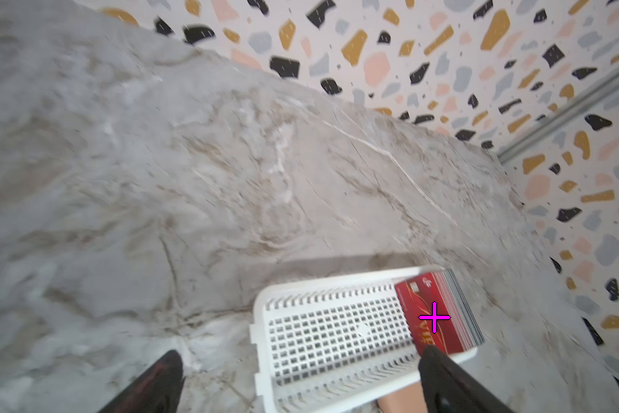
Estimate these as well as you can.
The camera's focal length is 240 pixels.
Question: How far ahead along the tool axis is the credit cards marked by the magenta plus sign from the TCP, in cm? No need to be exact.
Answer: about 15 cm

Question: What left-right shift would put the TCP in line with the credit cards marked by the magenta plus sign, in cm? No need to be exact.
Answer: right: 16 cm

